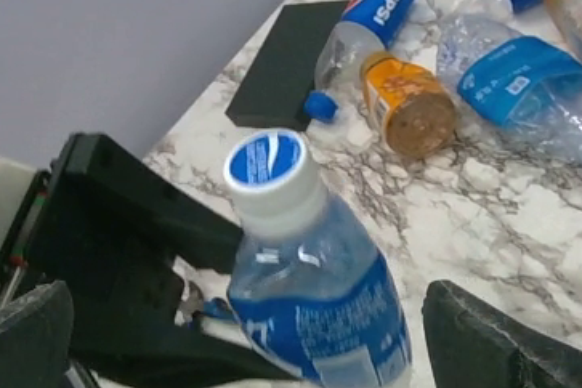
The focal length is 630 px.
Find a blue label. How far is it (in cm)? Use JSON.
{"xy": [345, 343], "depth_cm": 23.1}
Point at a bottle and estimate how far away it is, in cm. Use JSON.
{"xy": [313, 289], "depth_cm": 21.7}
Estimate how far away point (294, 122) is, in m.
0.641
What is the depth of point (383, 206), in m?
0.550
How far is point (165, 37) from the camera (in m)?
0.776
